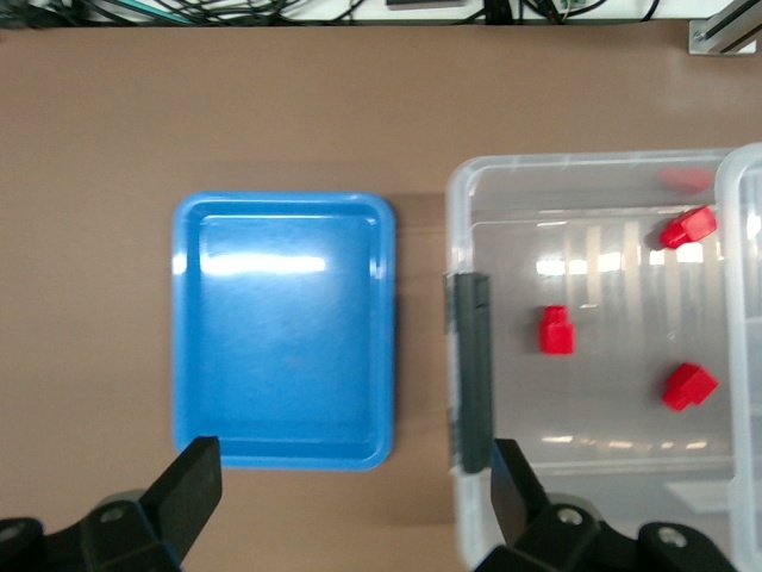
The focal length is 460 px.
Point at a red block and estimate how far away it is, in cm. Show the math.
Location: (692, 384)
Edge pixels: (669, 405), (705, 369)
Apparent size = sqrt((705 - 669)^2 + (405 - 369)^2) = 51 px
True size ≈ 5.8 cm
Depth = focal length * true size / apparent size = 460 * 5.8 / 51 = 52.3 cm
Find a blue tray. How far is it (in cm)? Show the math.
Location: (283, 277)
Edge pixels: (283, 193), (283, 467)
Apparent size = 467 - 193 = 274 px
True size ≈ 32.9 cm
Depth = focal length * true size / apparent size = 460 * 32.9 / 274 = 55.2 cm
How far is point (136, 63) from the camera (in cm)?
57.5
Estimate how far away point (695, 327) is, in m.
0.565
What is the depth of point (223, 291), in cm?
57.8
